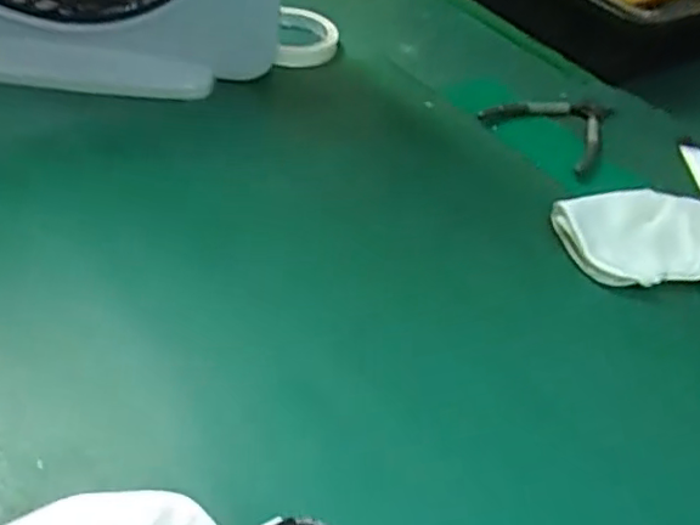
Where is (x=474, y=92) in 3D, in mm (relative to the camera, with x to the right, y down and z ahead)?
(124, -169, 707)

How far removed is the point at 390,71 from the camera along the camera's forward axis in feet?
2.313

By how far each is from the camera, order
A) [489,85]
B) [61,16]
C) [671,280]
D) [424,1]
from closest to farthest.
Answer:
[671,280]
[61,16]
[489,85]
[424,1]

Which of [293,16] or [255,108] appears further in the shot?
[293,16]

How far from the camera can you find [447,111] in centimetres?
65.2

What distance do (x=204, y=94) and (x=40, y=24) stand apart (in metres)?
0.147

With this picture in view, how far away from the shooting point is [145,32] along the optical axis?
0.601 m

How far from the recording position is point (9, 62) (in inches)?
23.53

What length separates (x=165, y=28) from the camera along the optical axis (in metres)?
0.601

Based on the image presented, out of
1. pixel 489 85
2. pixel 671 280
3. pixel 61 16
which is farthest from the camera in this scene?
pixel 489 85

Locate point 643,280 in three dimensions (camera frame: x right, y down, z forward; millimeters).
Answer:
(209, 13, 509)

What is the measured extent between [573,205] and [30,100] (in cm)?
45.6

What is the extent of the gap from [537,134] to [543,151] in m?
0.021

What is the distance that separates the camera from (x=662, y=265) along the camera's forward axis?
20.30 inches

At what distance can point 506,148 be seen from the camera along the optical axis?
24.98 inches

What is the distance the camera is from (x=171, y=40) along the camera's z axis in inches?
24.27

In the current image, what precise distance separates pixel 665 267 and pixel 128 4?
47.4cm

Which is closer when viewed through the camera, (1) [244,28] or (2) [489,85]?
(1) [244,28]

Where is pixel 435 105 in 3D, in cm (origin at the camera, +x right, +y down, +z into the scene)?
(7.9, -14.5, 65.5)

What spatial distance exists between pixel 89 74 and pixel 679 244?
0.501m

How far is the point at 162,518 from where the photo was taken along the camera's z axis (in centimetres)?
29.3

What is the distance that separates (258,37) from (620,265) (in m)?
0.372
